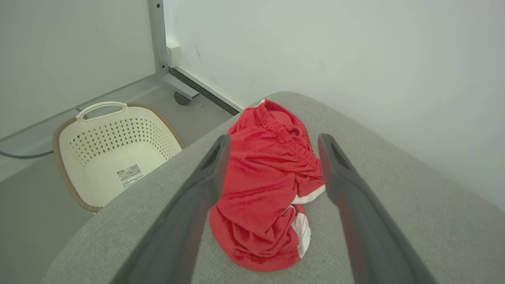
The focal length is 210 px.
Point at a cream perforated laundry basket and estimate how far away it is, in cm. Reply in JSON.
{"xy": [112, 146], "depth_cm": 61.1}
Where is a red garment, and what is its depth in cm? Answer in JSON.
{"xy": [261, 230], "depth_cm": 21.8}
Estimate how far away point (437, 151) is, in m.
0.519
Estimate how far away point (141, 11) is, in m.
0.655
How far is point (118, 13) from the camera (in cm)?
59.9
